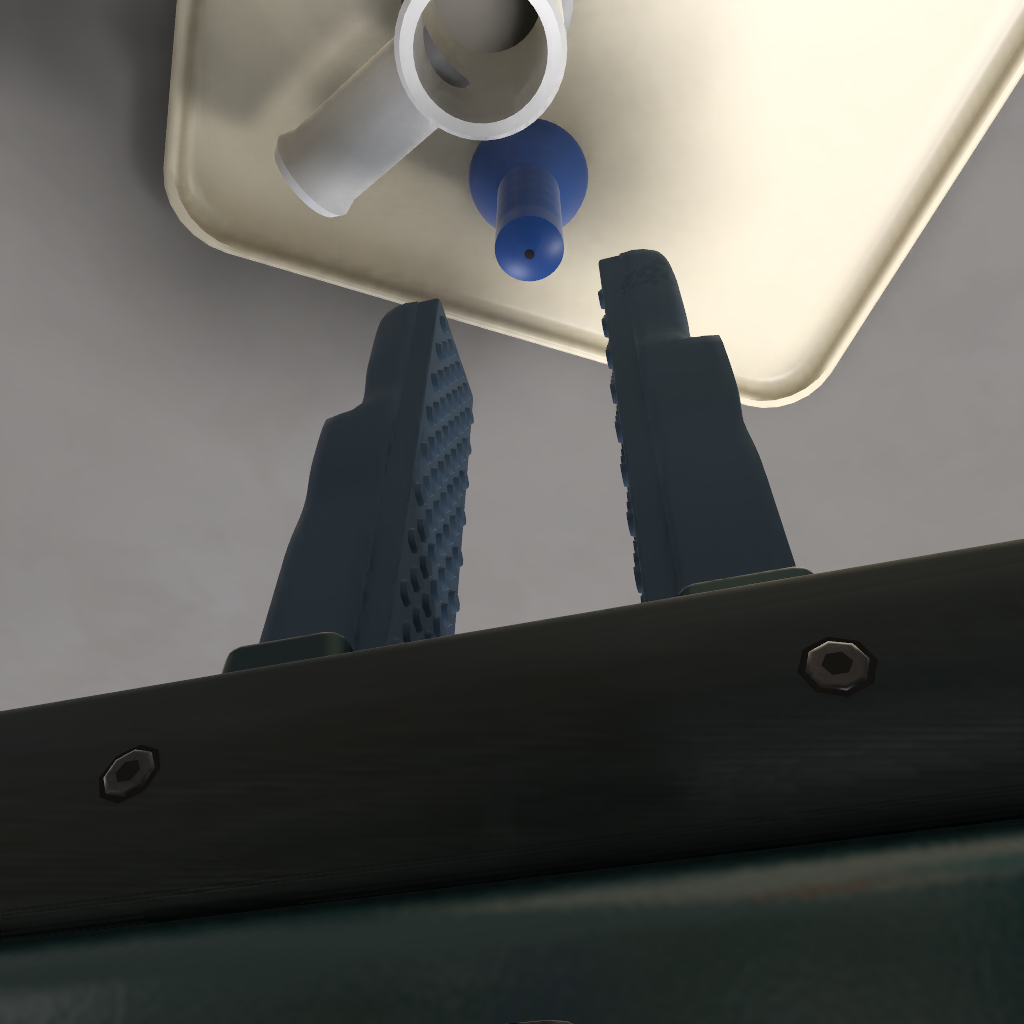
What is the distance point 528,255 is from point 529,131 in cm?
3.6

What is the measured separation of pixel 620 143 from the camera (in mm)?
195

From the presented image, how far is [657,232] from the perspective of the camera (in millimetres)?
208

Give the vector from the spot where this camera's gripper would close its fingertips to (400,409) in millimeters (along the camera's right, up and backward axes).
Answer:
(-18, -16, 27)

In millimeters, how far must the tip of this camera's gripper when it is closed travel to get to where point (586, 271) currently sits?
71

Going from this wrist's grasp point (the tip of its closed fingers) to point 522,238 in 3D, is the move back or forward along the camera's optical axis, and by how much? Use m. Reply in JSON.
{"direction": "forward", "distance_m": 0.020}

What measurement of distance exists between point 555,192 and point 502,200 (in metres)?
0.011

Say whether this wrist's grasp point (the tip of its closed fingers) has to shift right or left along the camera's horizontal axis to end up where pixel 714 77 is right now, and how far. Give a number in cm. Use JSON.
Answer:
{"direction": "right", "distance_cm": 3.8}

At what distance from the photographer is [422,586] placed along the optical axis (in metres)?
0.104

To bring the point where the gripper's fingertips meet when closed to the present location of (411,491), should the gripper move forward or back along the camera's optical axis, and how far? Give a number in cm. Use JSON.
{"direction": "back", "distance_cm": 4.1}

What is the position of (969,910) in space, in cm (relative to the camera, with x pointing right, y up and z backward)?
(2.3, -2.0, -4.5)

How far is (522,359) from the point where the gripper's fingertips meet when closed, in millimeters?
85

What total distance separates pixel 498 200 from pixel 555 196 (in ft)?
0.038

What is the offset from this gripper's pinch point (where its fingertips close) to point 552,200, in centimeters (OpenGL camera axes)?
(0.5, 3.1, -3.0)

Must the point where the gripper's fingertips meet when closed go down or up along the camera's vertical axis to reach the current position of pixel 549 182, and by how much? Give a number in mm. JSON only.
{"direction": "up", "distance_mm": 37}

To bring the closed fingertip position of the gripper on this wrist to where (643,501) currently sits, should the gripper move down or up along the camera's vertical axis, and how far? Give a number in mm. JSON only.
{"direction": "down", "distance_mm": 28}

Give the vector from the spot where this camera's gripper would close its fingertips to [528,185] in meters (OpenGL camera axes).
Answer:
(0.000, 0.035, -0.031)

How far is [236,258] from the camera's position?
8.53 inches

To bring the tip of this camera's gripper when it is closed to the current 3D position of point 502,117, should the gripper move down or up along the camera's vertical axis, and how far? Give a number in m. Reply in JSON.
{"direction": "up", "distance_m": 0.035}

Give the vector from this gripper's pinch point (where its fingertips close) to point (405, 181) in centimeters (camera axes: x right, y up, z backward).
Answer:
(-2.6, 4.3, -5.1)
